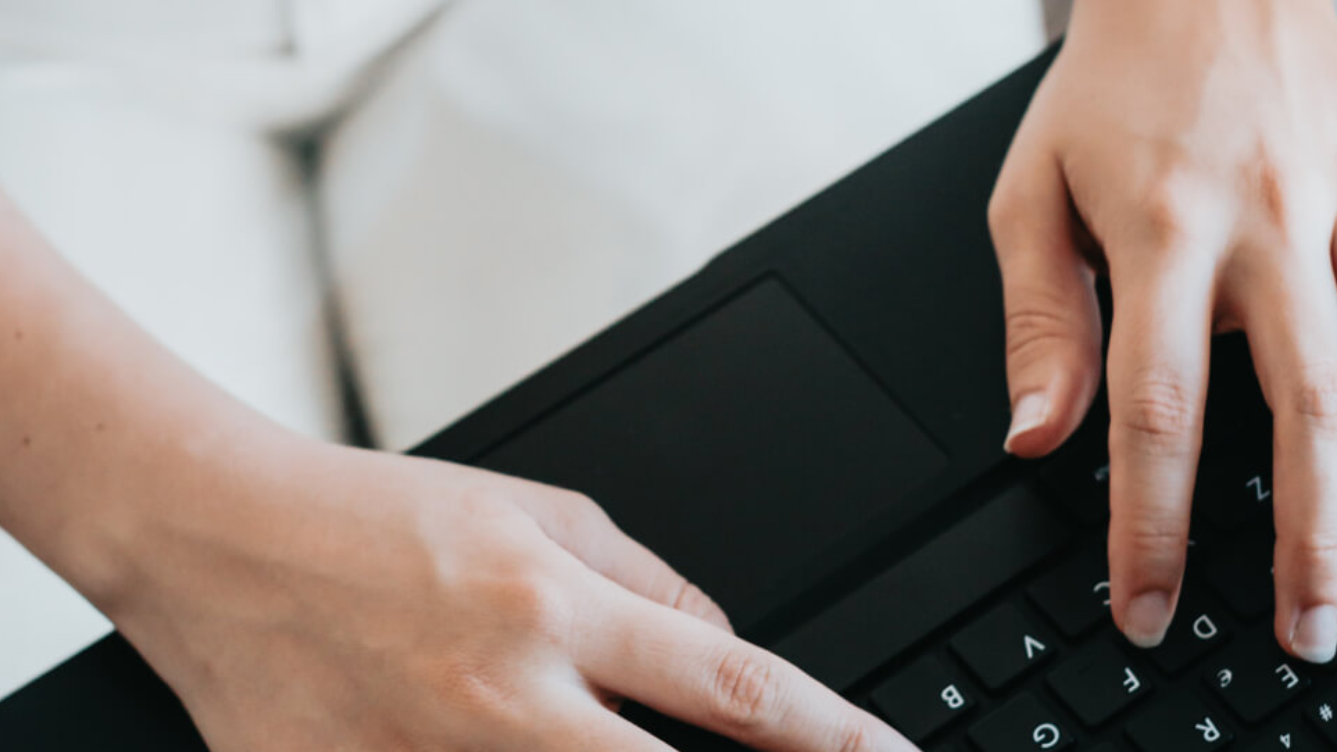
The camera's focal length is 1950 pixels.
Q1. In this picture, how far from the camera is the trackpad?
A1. 38.9 cm.

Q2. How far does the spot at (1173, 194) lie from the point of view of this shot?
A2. 38.4 cm.

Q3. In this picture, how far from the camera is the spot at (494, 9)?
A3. 46.8 cm.

